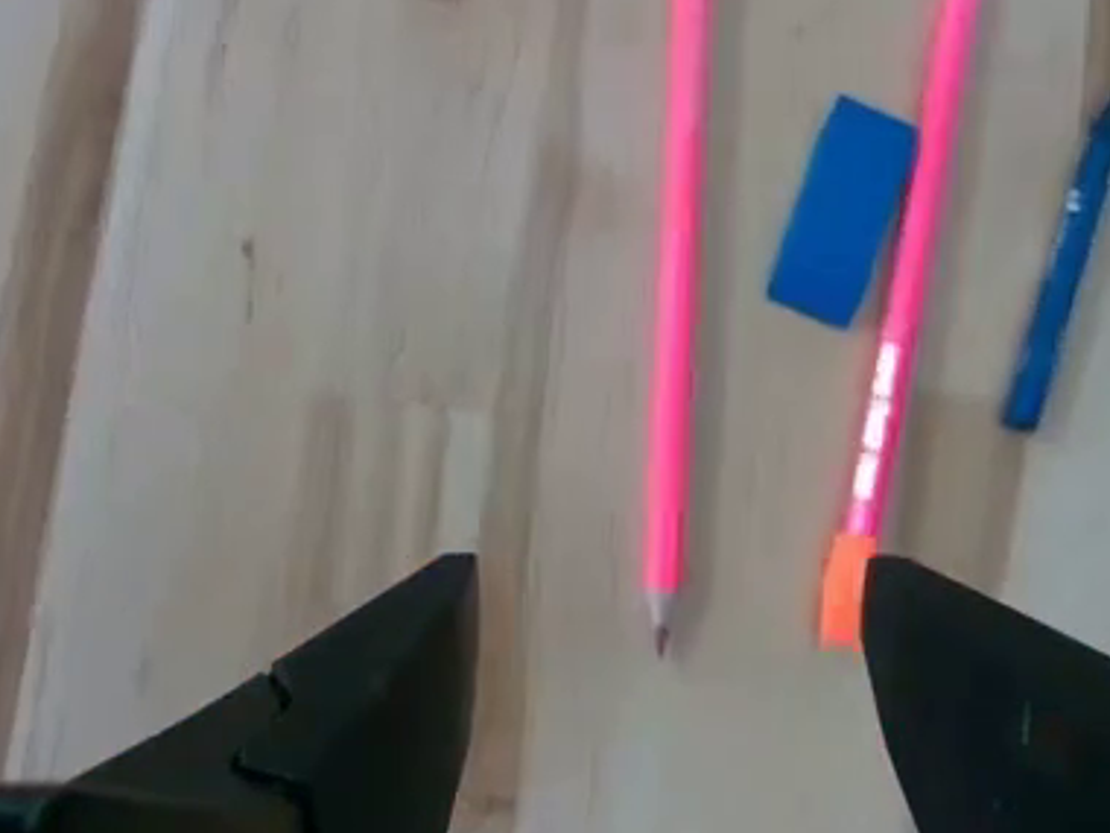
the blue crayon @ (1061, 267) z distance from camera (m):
0.223
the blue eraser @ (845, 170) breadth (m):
0.024
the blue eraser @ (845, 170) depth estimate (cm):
21.9
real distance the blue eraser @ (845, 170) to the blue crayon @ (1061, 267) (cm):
5.7
